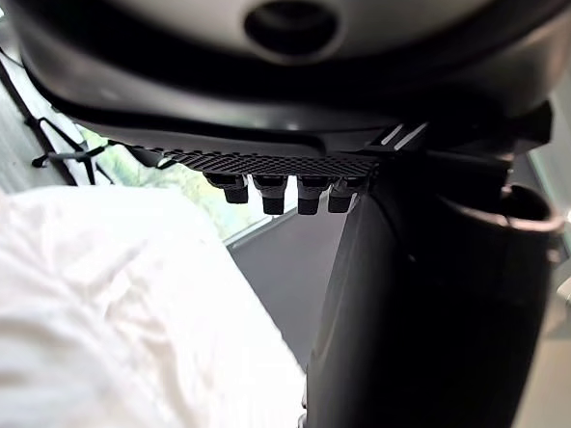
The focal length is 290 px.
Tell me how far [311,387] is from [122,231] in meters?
0.418

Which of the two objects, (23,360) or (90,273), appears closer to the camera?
(23,360)

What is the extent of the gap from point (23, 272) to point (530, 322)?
31.4cm

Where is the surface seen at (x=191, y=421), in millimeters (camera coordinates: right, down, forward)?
(-95, 212, 291)

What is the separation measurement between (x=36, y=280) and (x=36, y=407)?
10.3 cm

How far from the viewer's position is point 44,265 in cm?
25.8

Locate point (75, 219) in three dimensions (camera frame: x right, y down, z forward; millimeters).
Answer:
(-240, 7, 343)

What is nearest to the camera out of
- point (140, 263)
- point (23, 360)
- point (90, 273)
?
point (23, 360)

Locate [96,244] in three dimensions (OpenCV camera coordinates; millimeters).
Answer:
(-218, 36, 344)

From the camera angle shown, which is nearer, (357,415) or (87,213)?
(357,415)

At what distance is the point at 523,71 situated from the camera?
0.044m

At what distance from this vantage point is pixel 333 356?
0.061 m

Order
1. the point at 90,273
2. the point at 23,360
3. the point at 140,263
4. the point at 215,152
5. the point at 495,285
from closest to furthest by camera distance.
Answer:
the point at 495,285 < the point at 215,152 < the point at 23,360 < the point at 90,273 < the point at 140,263

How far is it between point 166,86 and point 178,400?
0.334 meters

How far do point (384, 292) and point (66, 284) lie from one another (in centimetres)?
30.5

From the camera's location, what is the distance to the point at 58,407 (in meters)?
0.188

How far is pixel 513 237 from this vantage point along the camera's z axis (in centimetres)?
4.3

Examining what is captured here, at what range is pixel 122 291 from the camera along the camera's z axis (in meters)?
0.328

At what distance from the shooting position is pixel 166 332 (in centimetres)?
35.1

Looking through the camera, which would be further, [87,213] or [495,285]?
[87,213]

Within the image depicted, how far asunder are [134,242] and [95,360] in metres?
0.220

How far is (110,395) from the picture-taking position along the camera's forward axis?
22.9 cm

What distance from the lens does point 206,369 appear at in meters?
0.381
